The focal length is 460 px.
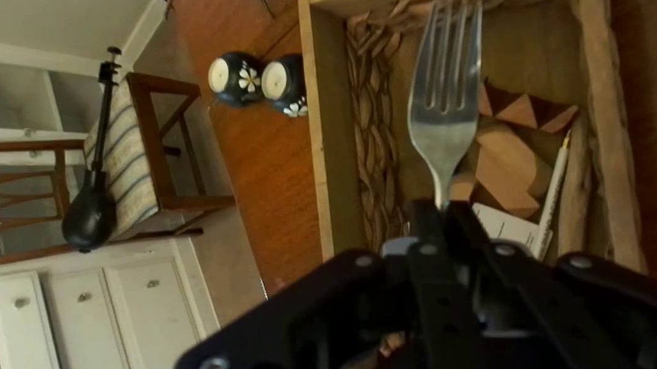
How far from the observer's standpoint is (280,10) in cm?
56.2

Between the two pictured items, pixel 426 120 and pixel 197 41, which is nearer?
pixel 426 120

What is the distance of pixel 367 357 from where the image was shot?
119 millimetres

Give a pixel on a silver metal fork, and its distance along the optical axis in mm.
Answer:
[447,89], 163 mm

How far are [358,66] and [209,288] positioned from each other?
1.901 m

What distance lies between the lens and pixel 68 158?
71.14 inches

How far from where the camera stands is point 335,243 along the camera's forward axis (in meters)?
0.323

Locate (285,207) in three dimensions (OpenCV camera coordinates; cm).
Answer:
(-5.2, 2.9, 56.1)

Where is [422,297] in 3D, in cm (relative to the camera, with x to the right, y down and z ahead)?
(2.0, 2.4, 9.7)

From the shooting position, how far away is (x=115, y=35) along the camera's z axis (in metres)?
2.259

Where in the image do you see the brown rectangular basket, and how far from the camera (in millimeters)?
(320, 161), 327 millimeters

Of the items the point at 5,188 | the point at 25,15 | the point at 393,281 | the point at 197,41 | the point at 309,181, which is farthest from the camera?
the point at 25,15

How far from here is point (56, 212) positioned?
1.782 m

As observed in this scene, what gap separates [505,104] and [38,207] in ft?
6.077

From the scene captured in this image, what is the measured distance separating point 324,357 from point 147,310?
1988mm

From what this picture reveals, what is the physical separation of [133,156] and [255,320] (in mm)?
1591

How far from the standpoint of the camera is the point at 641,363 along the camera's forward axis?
98 mm

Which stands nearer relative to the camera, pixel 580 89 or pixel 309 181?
pixel 580 89

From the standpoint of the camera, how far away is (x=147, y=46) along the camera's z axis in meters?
2.324
